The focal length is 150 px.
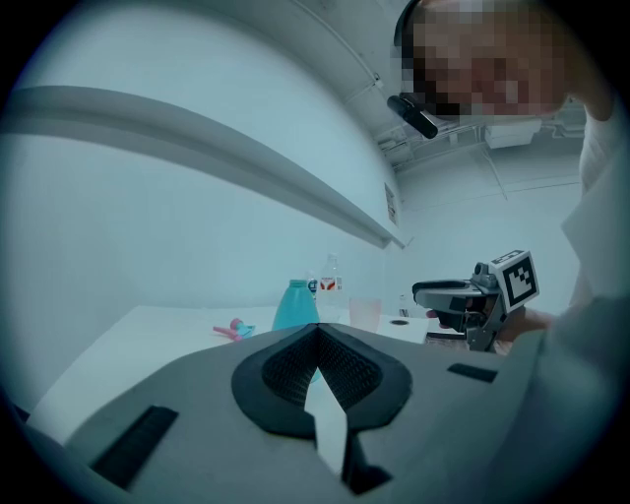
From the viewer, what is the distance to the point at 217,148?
572 mm

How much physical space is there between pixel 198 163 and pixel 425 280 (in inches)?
114.03

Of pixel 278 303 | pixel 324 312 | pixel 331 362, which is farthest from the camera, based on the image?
pixel 278 303

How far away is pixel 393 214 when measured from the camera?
6.597 ft

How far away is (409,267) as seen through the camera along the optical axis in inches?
88.30

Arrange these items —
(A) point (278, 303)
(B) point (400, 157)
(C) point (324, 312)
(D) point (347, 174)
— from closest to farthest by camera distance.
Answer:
(C) point (324, 312) → (A) point (278, 303) → (D) point (347, 174) → (B) point (400, 157)

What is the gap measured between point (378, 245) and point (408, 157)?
2004 millimetres

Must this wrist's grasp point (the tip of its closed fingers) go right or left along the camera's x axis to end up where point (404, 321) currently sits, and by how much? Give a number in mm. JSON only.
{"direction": "right", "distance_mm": 302}

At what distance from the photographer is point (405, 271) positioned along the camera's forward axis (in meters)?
2.288

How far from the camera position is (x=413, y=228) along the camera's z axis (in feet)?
7.528

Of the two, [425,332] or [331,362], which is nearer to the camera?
[331,362]

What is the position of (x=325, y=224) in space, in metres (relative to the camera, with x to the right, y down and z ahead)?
(0.075, -0.199, 1.096)

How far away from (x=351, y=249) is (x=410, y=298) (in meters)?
1.684

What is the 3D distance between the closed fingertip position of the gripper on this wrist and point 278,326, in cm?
10.0

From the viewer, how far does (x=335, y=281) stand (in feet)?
1.517

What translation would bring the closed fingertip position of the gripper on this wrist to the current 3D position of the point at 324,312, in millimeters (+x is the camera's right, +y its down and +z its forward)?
(22, 147, 357)

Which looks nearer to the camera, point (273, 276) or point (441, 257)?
point (273, 276)

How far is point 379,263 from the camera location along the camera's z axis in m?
1.758

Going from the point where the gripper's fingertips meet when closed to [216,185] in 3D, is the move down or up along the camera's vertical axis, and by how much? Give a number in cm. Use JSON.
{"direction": "up", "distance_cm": 36.0}

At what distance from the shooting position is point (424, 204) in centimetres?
221.2

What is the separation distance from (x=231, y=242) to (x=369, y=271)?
1353mm

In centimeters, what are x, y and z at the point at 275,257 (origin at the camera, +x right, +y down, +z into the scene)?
(-21.4, 3.1, 77.6)

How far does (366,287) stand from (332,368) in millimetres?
1503

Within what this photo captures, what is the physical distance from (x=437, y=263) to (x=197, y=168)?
2.915m

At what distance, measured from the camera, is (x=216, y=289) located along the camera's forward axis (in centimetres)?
55.1

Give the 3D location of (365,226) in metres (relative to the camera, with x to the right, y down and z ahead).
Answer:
(0.547, -0.269, 1.556)

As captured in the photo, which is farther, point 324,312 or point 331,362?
point 324,312
